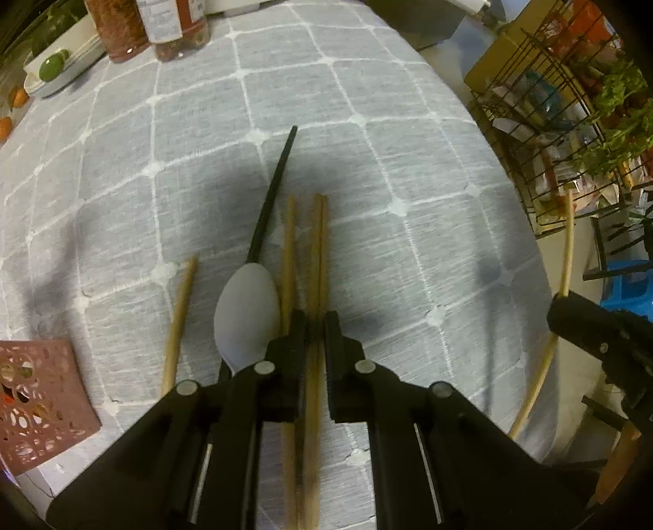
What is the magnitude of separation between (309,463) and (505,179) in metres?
0.260

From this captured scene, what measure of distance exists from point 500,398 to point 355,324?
137 millimetres

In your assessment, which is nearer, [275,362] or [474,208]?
[275,362]

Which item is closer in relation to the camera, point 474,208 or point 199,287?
point 199,287

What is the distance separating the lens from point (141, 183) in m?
0.127

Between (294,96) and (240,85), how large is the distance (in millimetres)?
43

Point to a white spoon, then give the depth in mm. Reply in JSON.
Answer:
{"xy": [247, 314], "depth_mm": 112}

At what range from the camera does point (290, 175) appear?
141 mm

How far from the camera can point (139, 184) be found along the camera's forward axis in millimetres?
127

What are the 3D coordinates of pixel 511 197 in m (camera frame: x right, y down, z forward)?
(0.168, -0.051, 0.163)

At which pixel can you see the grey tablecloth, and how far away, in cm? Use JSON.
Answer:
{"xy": [408, 171], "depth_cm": 15.2}

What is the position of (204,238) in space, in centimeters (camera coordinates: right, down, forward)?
(-6.1, -1.0, 12.8)

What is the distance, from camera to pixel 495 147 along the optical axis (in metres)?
0.328

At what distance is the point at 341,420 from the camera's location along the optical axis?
0.066 metres

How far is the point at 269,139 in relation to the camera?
0.471 ft

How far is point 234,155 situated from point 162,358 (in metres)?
0.126

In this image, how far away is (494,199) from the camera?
15.8cm

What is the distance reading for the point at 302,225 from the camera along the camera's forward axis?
13.7 centimetres
